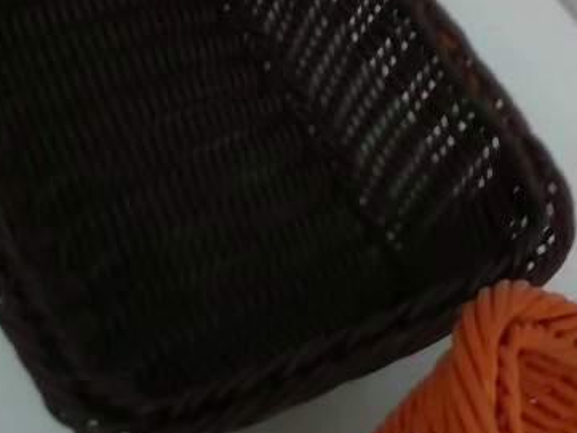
The depth at the spot at (266, 178) is 17 inches.
Seen from the camera, the spot at (525, 31) lies at a depth of 22 inches.
Weighing the spot at (544, 253) against the brown basket at (184, 143) for camera distance, the nearer is the spot at (544, 253).
Straight-line distance, the brown basket at (184, 143) to the spot at (525, 31): 9 inches.
The depth at the spot at (178, 395) is 11 inches.
The distance from the camera to the spot at (312, 307) is 16 inches.
